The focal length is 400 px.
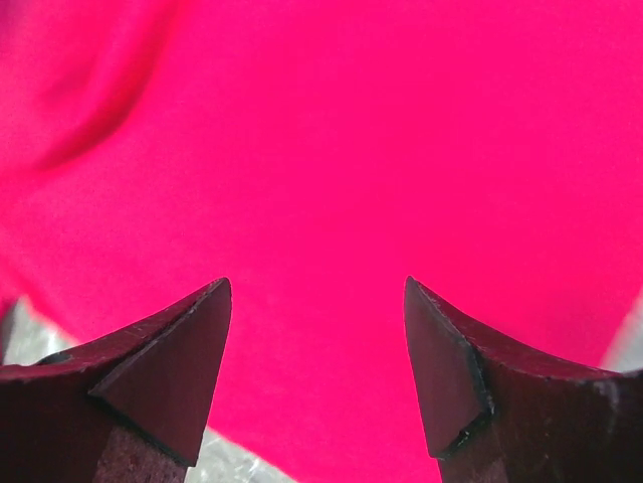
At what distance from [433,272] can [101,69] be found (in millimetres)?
282

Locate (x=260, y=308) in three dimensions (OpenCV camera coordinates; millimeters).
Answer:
(-50, 50, 285)

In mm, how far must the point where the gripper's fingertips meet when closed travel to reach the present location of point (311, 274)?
125

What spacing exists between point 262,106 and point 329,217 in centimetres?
8.9

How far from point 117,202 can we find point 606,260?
337mm

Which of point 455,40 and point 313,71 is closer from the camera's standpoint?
point 455,40

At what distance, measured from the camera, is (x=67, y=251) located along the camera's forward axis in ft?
1.03

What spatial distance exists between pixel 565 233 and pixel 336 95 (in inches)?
6.54

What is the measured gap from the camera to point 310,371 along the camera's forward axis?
0.921 feet

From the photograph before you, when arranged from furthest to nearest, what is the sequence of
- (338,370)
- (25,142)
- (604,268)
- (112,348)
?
(25,142)
(338,370)
(604,268)
(112,348)

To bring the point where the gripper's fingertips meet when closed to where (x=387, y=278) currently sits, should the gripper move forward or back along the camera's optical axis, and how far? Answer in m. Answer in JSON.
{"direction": "forward", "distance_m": 0.113}

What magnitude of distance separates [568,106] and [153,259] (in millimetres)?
298

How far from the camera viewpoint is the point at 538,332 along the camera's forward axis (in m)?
0.24

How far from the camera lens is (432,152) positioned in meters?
0.25

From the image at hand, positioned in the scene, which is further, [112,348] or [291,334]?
[291,334]

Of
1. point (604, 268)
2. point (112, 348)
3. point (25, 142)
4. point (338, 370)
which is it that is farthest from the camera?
point (25, 142)

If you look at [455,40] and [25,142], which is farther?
[25,142]

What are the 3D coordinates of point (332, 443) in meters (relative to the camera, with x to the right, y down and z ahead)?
(0.002, 0.146, 0.283)

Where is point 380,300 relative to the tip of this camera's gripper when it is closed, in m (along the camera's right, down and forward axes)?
(0.039, 0.022, 0.116)

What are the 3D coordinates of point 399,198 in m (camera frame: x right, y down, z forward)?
(0.045, -0.026, 0.256)

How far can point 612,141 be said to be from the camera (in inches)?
8.91

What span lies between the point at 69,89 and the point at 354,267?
0.26m

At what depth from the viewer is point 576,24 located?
8.83 inches

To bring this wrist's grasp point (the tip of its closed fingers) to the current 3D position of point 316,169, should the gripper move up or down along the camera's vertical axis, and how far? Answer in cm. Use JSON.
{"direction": "up", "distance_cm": 6.5}

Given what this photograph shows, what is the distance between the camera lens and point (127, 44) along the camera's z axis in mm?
285

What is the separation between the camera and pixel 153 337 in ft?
0.29

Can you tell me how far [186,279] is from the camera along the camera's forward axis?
0.968 ft
